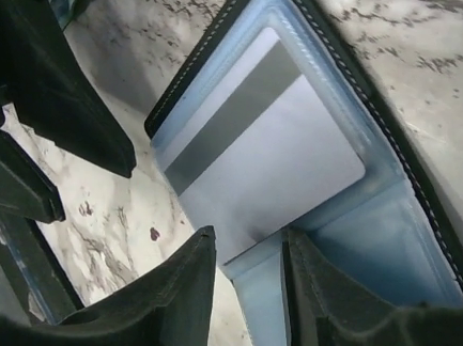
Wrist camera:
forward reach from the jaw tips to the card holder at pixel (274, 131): 0.7 inches.
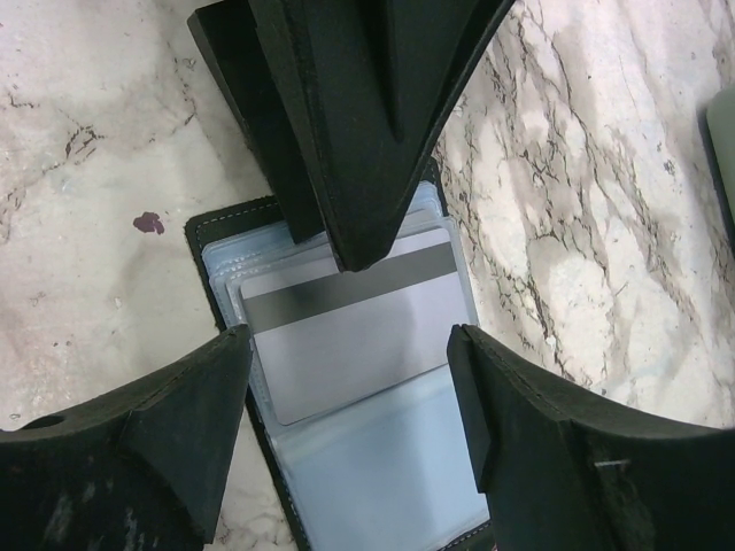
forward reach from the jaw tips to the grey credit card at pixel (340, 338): 0.4 inches.
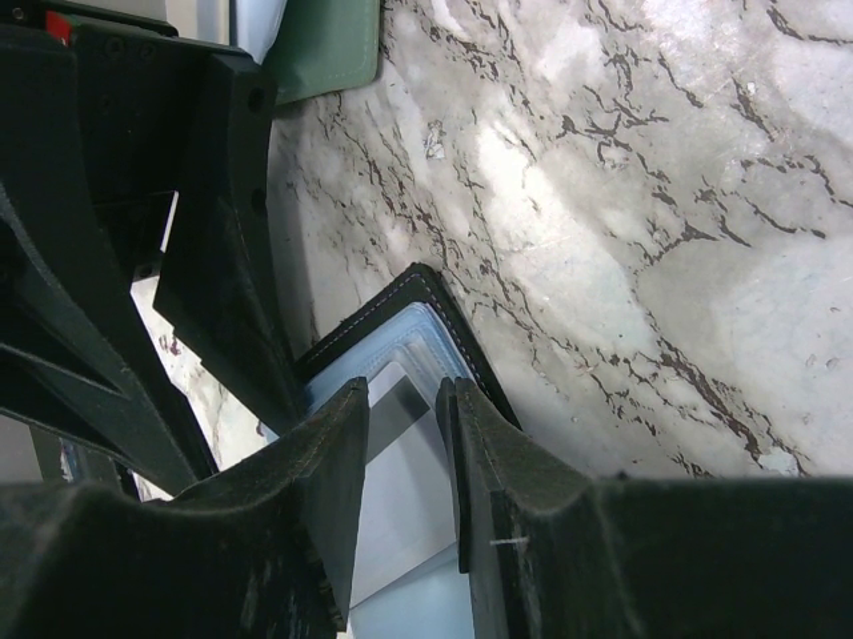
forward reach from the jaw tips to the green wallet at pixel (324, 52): 4.0 inches.
